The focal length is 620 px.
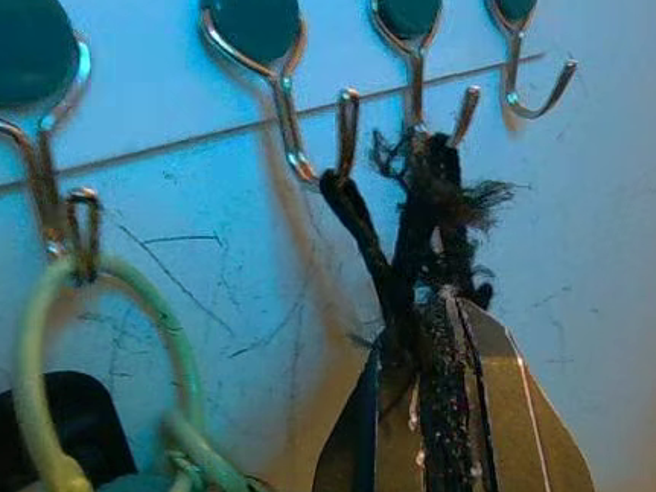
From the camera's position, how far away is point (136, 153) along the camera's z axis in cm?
10.2

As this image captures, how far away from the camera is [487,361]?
8.2cm

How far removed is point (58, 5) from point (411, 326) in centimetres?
6.9

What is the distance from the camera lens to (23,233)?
9.1cm

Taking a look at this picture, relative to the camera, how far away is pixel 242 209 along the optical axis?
0.379ft

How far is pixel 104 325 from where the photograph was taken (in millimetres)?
99

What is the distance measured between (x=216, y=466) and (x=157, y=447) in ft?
0.046

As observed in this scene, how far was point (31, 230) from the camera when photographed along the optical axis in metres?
0.092

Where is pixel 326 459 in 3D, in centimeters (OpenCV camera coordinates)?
(0.0, 2.7, 7.7)

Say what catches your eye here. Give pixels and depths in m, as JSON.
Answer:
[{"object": "hook", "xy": [416, 70], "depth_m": 0.140}]

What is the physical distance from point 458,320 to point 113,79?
0.213 ft

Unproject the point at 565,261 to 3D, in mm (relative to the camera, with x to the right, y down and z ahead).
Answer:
(77, 5, 195)

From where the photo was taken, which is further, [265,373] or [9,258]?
[265,373]

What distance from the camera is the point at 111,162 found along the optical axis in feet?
0.325

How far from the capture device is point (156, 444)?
10.5cm

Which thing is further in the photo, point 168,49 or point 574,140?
point 574,140

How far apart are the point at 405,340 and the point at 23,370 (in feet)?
0.172

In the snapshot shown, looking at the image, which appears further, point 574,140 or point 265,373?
point 574,140
